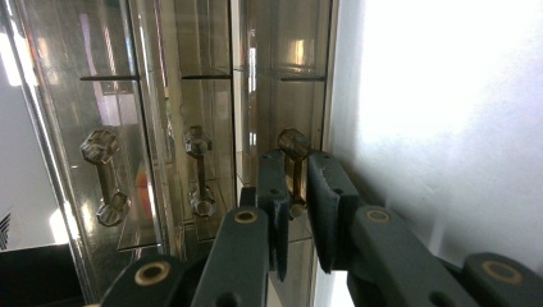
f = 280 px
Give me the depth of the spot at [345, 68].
approximately 0.091 m
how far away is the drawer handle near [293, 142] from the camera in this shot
approximately 0.091 m
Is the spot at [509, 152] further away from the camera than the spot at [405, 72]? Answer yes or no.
no
